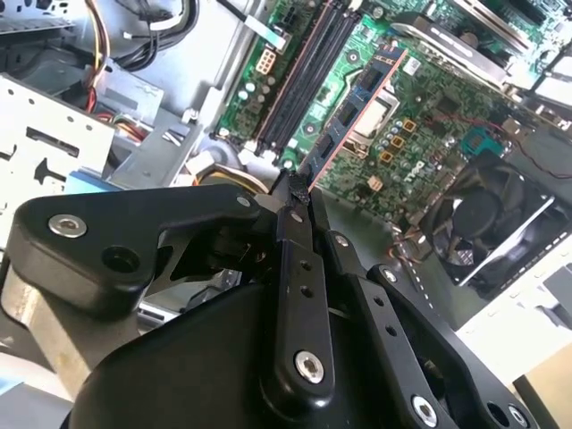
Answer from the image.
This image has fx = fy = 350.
- Let me know the depth of pixel [281, 166]. No need to be exact. Tell me briefly.
- The distance between the lens and pixel [281, 166] is 372 millimeters.
- Is the gap between the camera and pixel [299, 323] smaller than 160 millimeters? Write 1 for yes and 0 for no.
- 1
- what depth is pixel [175, 105] at
No need to be exact. Tell me briefly.
- In camera coordinates, pixel [175, 105] has a depth of 350 millimeters.
